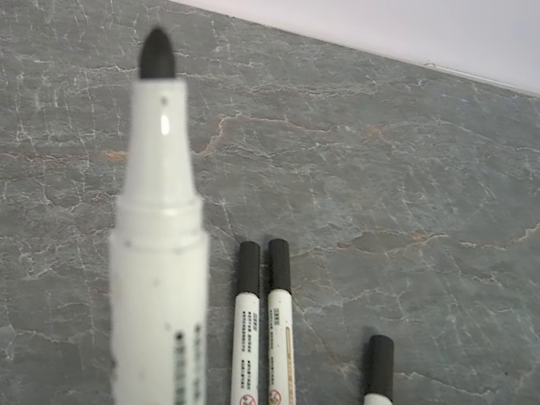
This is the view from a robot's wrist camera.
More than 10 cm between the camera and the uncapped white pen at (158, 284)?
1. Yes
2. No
2
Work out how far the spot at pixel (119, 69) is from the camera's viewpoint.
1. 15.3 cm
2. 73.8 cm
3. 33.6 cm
3
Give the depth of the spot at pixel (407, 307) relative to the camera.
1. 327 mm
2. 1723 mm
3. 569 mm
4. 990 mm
1
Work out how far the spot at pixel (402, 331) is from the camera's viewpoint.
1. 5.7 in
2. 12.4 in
2
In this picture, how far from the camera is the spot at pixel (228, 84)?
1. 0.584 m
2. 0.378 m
2
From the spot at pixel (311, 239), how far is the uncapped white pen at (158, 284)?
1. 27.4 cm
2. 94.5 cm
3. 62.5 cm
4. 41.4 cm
1
